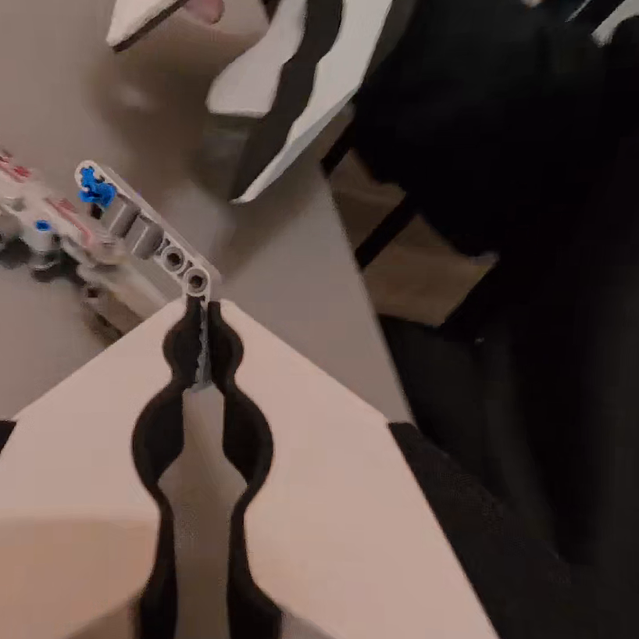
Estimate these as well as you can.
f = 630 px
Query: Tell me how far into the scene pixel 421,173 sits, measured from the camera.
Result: ~39.4 cm
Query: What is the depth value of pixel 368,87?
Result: ~35.1 cm
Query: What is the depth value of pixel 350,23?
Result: ~22.3 cm
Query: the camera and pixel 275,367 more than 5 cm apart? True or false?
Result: true
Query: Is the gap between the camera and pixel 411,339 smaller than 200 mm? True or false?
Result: false
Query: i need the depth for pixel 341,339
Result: ~28.2 cm
